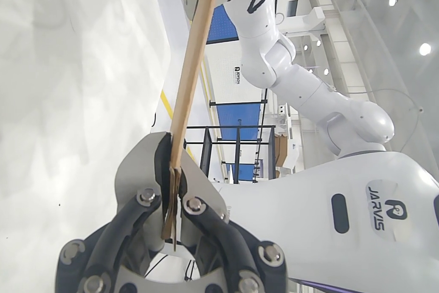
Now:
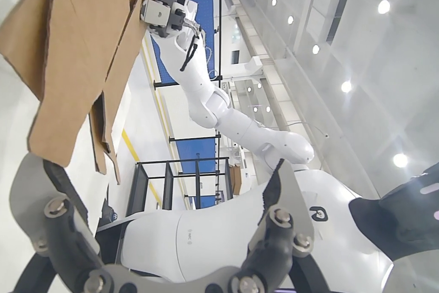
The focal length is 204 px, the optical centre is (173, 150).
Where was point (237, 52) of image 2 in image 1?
[295, 2]
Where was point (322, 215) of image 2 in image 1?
[400, 212]
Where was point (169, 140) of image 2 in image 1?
[209, 104]
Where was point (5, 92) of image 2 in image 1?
[24, 47]
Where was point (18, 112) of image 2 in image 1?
[41, 72]
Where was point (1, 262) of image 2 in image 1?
[31, 236]
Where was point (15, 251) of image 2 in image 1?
[46, 225]
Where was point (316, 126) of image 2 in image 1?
[383, 94]
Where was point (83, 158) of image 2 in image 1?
[118, 125]
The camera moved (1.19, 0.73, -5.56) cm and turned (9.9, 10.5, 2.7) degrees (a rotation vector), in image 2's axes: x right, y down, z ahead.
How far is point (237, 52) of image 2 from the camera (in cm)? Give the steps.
Same point in image 1: (295, 2)
Lens distortion: too large to triangulate
Depth by eye: about 586.2 cm
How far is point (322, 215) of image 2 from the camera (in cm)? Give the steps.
Same point in image 1: (400, 212)
Lens distortion: too large to triangulate
Depth by eye: about 39.2 cm
